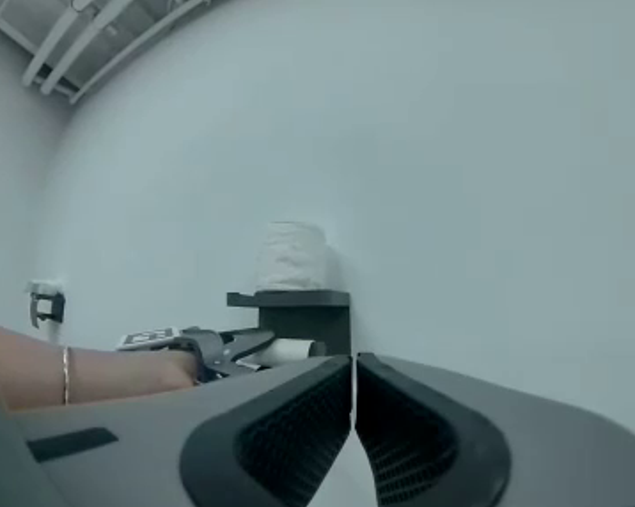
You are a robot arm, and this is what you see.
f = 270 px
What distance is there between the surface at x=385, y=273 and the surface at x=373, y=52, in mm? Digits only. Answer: 519
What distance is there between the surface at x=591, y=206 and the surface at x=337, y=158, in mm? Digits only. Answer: 453
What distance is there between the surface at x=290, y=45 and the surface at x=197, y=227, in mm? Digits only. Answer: 573
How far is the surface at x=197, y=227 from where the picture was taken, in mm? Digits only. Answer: 599
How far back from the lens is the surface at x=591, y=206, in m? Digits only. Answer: 0.287
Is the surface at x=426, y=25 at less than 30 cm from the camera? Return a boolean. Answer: False
